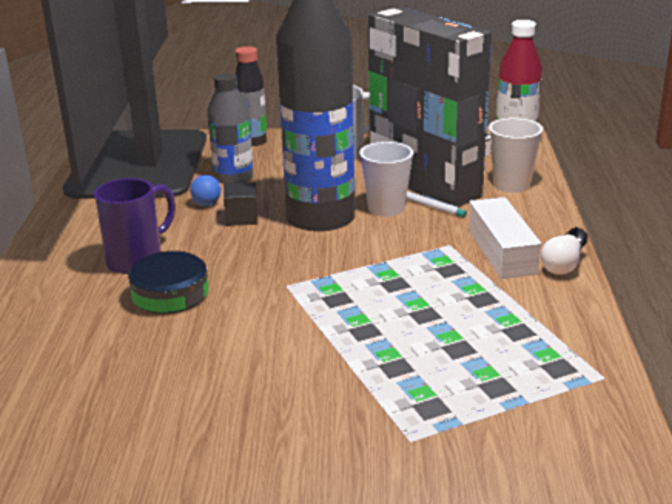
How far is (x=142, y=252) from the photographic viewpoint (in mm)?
1122

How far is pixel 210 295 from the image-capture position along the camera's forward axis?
1.085 meters

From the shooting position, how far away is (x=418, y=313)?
3.414ft

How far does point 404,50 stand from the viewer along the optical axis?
1.222m

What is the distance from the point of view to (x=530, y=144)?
4.109ft

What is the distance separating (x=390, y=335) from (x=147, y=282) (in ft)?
0.867

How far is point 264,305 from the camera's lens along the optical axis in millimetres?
1063

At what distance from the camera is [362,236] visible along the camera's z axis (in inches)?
47.09

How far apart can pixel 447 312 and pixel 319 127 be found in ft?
0.886

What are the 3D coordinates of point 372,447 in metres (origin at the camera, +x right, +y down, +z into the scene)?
(0.032, 0.171, 0.854)

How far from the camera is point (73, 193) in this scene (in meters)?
1.304

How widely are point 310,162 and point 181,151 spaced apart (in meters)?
0.316

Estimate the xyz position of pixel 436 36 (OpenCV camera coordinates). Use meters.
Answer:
(0.120, -0.257, 1.170)

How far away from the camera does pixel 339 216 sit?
1.208m

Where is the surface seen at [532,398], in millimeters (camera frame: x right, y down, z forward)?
(183, 136, 908)
